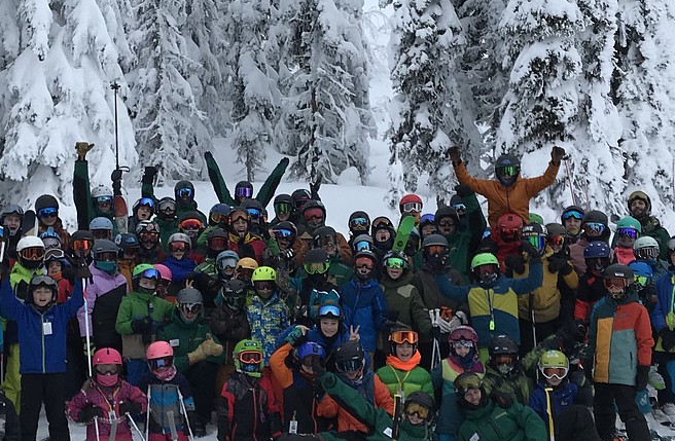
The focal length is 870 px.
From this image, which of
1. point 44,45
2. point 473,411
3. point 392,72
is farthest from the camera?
point 392,72

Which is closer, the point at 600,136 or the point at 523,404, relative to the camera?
the point at 523,404

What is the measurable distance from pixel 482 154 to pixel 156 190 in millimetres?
9873

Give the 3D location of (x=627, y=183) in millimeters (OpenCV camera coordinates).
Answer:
(5300, -698, 16556)

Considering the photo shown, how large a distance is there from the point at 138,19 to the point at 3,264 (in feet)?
59.1

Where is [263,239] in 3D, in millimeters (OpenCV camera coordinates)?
(-898, 223, 10522)

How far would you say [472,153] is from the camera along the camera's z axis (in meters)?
19.2

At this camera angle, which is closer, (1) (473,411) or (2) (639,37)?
(1) (473,411)

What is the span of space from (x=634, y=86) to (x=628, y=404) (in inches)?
379

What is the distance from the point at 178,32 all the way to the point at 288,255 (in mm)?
17938

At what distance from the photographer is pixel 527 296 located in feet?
30.7

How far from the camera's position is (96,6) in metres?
14.9

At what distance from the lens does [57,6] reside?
1507 cm

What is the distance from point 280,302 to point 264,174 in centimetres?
2240

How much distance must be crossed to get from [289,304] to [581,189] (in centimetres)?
772

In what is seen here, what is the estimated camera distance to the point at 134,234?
31.4 feet

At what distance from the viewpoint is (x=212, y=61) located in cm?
3057

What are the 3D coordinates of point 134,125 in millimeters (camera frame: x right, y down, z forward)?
(-6197, -2884, 25960)

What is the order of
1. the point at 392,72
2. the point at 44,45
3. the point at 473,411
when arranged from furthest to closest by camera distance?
the point at 392,72 → the point at 44,45 → the point at 473,411

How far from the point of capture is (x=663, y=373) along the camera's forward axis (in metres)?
9.55

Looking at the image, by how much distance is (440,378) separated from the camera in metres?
8.46

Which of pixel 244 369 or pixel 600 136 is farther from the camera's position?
pixel 600 136

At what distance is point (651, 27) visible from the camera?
16727 mm
